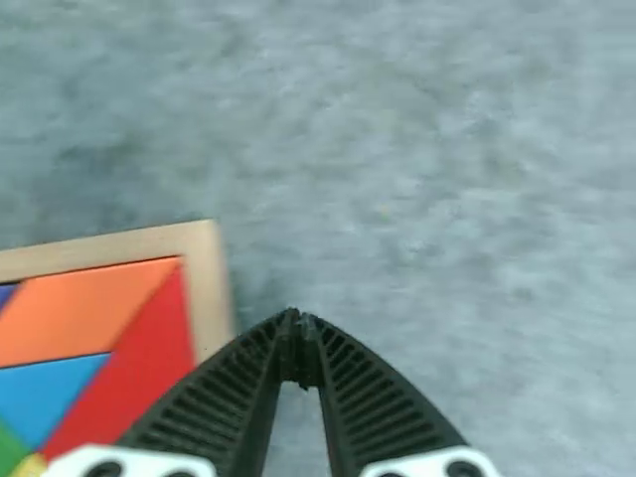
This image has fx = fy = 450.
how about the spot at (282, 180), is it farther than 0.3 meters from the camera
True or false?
False.
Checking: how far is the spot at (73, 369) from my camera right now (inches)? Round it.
5 inches.
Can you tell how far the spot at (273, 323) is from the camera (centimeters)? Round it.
12 centimeters.
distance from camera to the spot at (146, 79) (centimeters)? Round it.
15 centimeters.
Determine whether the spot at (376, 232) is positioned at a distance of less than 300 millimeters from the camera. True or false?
True.
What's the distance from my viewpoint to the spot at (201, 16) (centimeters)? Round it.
15 centimeters.
